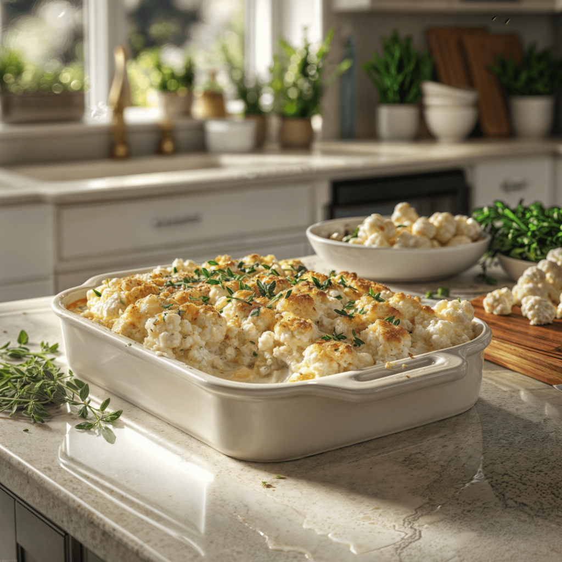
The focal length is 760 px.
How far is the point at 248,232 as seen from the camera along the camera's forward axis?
2584 mm

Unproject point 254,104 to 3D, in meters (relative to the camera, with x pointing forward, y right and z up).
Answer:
(3.32, -0.12, 0.77)

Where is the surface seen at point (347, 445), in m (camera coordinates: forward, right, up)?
(0.74, 0.07, -0.16)

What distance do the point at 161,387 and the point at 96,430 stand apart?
3.4 inches

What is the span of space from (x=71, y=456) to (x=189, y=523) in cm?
17

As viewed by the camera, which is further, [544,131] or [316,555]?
[544,131]

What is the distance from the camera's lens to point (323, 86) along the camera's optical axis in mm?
3420

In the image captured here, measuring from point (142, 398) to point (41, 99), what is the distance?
2.38 metres

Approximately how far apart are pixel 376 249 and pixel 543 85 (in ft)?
9.35

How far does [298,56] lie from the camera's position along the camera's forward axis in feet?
10.6

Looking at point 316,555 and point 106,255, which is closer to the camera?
point 316,555

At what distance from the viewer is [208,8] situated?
336cm

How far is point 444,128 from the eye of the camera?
347cm

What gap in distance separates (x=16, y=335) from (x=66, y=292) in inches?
7.9

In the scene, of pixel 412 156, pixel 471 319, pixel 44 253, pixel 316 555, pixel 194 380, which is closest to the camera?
pixel 316 555

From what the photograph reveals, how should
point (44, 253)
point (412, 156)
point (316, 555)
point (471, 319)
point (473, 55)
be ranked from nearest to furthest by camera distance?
point (316, 555) → point (471, 319) → point (44, 253) → point (412, 156) → point (473, 55)

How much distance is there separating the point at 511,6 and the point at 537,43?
43 cm

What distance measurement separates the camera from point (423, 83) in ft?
11.4

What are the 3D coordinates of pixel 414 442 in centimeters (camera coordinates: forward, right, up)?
(76, 13, -16)

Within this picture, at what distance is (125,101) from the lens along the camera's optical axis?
299 cm

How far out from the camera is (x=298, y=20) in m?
3.48

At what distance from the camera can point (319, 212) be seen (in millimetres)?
2730

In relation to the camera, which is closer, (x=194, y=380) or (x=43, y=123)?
(x=194, y=380)
